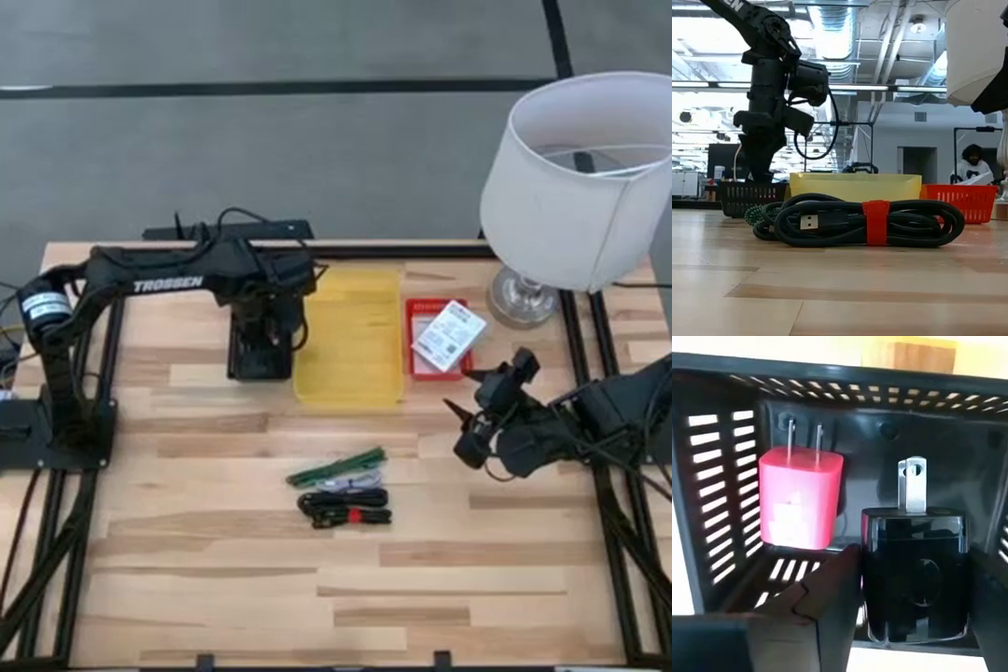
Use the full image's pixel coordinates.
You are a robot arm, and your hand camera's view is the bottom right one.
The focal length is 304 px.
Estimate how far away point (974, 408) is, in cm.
13.0
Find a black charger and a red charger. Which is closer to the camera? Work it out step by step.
Black charger: at (913, 573), depth ~ 8.8 cm
Red charger: at (799, 497), depth ~ 12.9 cm
Depths: 8.8 < 12.9
Answer: black charger
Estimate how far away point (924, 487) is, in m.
0.096
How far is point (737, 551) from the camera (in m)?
0.145
